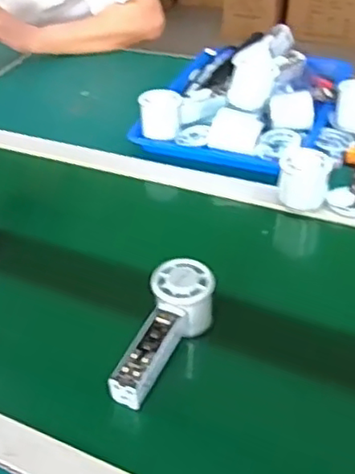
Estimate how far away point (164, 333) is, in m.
0.575
